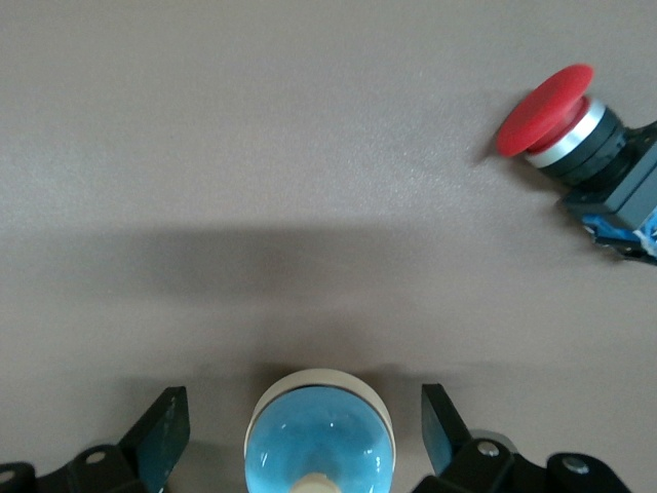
distance from camera to the spot at pixel 240,138?

I'd say 16.4 cm.

Roughly how far is the spot at pixel 469,131 from the spot at pixel 150,164 in the actual scene?

roughly 13.3 cm

How long would a straight line from the spot at pixel 72,71 to the spot at pixel 434,299 be?

That's roughly 17.9 cm.

